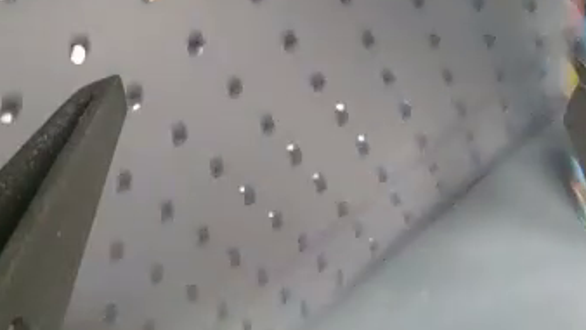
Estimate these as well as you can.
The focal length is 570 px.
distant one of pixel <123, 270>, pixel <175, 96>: pixel <123, 270>
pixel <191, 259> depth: 8 in
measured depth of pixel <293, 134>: 8 in
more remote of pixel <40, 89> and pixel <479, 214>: pixel <479, 214>
